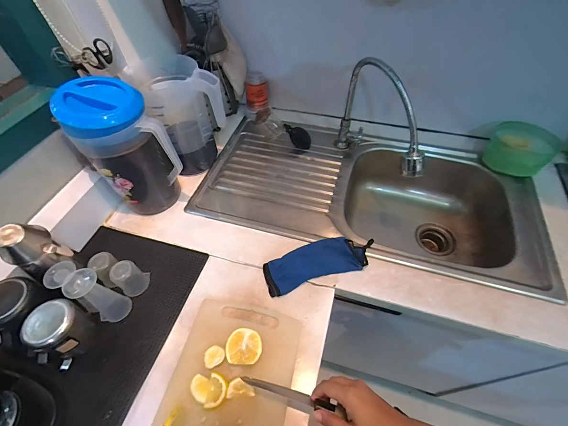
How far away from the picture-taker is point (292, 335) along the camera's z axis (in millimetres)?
538

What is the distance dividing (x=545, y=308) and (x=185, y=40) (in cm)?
106.2

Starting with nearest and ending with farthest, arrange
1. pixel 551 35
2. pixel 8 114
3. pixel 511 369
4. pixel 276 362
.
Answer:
pixel 551 35, pixel 276 362, pixel 8 114, pixel 511 369

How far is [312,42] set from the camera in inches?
32.07

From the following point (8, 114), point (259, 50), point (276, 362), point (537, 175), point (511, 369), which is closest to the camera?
point (276, 362)

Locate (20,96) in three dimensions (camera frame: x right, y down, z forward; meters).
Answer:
(-0.568, -0.252, 0.604)

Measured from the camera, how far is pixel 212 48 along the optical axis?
2.378 ft

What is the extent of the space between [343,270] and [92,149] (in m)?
0.564

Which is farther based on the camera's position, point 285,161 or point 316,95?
point 316,95

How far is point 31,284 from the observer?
1.648 feet

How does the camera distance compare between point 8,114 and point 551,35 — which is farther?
point 8,114

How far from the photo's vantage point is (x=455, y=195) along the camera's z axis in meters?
0.876

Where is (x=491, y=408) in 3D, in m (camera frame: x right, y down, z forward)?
(0.777, 0.734, 1.051)

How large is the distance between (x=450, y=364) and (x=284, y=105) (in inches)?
37.80

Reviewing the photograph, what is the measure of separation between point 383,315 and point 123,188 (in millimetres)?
657

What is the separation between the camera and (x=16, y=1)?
19.61 inches

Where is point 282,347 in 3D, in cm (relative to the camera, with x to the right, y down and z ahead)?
(-0.2, 25.1, 52.3)

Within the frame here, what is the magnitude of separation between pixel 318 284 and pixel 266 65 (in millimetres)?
742

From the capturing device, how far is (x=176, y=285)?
602 millimetres

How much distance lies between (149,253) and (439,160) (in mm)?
827

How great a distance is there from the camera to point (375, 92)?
863 millimetres

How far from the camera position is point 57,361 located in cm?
49.8
